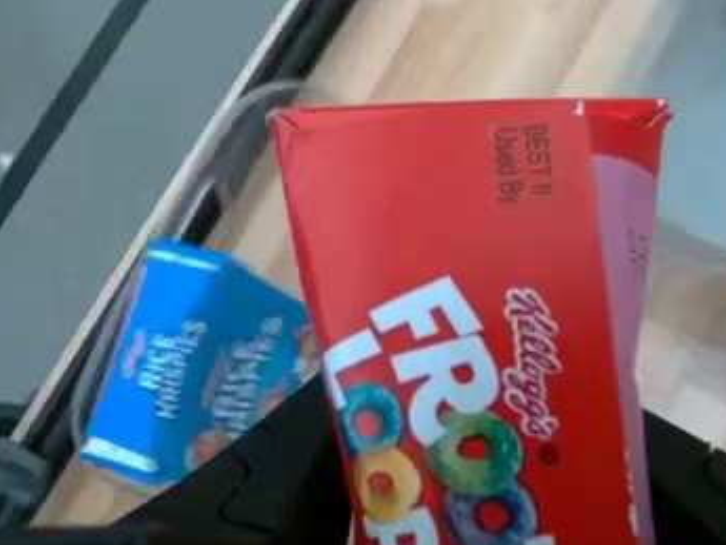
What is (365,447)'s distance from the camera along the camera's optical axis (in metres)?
0.068

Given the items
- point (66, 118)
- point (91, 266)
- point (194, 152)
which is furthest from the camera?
point (66, 118)

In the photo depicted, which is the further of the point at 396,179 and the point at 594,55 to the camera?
the point at 594,55

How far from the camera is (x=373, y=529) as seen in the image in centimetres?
6.7

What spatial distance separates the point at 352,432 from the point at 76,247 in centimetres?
148.8

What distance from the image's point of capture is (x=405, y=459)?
6.7 cm

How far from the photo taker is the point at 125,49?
1.525m

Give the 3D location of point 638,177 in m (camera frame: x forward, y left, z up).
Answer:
(0.069, -0.029, 0.010)

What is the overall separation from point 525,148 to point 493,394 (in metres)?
0.024

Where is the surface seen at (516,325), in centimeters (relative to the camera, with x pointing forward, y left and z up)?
(6.6, -1.5, -0.5)

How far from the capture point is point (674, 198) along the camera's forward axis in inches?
12.46

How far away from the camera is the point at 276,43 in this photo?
0.380 metres

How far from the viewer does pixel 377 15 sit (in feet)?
1.270

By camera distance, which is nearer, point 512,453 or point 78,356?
point 512,453

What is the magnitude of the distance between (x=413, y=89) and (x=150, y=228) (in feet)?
0.526

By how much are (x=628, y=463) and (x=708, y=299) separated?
0.274 metres

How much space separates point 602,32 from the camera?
348 millimetres

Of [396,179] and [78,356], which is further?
[78,356]

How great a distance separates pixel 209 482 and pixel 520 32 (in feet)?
1.127

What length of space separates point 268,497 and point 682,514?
3.9cm

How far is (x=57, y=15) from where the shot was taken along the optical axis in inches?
63.39

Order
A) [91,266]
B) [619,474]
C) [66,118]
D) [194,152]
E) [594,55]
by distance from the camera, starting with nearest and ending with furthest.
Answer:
[619,474]
[594,55]
[194,152]
[91,266]
[66,118]

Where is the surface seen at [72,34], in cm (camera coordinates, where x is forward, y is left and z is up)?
(158.3, 66.3, 54.4)
